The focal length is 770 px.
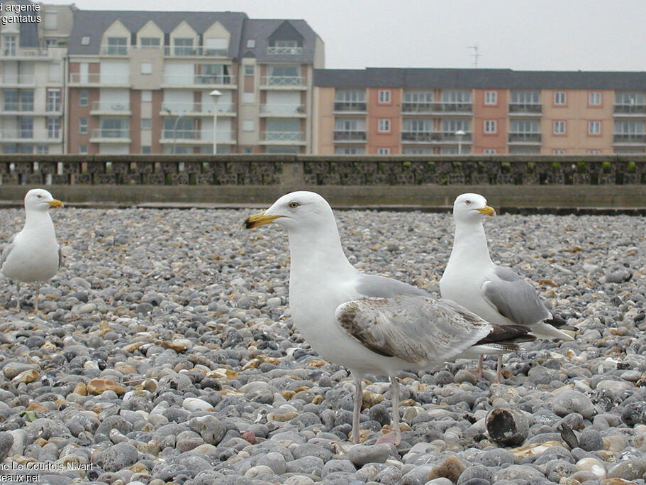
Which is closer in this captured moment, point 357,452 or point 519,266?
point 357,452

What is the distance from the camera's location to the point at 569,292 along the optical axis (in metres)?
8.04

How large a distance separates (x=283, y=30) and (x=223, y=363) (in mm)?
64695

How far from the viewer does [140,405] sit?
4.20 m

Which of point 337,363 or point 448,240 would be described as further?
point 448,240

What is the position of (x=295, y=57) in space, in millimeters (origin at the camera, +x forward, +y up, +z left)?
(66253, 15808, 2370)

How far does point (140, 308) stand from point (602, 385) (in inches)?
167

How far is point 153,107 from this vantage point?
6715cm

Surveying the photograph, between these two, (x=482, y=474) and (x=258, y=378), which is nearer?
(x=482, y=474)

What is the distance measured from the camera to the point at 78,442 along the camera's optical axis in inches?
142

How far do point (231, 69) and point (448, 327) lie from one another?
214 feet

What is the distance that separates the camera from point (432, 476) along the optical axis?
3107mm

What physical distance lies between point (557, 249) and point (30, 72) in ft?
215

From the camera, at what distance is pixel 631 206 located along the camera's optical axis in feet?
76.4

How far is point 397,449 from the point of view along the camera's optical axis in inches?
143

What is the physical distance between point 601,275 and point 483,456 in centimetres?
637

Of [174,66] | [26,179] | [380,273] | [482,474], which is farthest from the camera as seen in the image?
[174,66]

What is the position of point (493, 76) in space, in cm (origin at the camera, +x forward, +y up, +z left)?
(7048, 1514, -1559)

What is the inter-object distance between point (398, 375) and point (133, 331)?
93.2 inches

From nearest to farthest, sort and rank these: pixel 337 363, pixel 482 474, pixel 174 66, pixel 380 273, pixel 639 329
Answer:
pixel 482 474, pixel 337 363, pixel 639 329, pixel 380 273, pixel 174 66

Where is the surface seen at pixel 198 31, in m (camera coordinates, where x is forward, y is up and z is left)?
(67.83, 18.48, 10.95)

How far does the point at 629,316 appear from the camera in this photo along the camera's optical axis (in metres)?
6.48

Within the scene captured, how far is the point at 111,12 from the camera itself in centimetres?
6921
